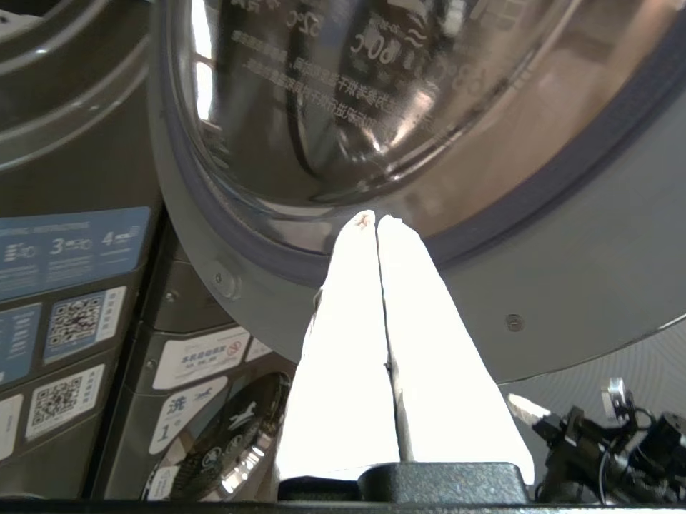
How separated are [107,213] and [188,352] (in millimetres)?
335

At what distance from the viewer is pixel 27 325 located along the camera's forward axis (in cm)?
50.2

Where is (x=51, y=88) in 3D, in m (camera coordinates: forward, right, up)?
(0.417, -0.264, 0.153)

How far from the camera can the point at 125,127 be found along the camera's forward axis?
0.489m

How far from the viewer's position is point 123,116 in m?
0.480

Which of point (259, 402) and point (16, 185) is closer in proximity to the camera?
point (16, 185)

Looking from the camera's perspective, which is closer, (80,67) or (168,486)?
(80,67)

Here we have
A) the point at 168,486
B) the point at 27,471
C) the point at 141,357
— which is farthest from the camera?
the point at 168,486

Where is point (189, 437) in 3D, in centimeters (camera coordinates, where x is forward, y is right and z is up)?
(93.0, -31.1, -36.5)

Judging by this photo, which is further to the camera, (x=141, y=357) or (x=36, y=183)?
(x=141, y=357)

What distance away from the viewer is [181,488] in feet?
3.342

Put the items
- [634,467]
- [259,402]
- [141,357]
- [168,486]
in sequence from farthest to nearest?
[259,402] > [168,486] > [141,357] > [634,467]

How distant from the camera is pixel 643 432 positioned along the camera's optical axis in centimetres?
57.8

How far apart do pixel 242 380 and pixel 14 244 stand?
2.055ft

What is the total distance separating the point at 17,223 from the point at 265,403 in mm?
887

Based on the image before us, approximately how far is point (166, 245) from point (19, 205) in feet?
0.827

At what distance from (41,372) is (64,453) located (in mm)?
202

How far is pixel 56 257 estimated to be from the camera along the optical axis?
49.2 cm

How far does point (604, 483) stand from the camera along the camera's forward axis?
571 millimetres

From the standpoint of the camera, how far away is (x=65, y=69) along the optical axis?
421mm

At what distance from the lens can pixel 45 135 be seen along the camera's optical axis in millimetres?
423

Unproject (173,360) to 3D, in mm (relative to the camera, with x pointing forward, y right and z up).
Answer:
(769, -282, -172)

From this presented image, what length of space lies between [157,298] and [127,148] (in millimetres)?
273
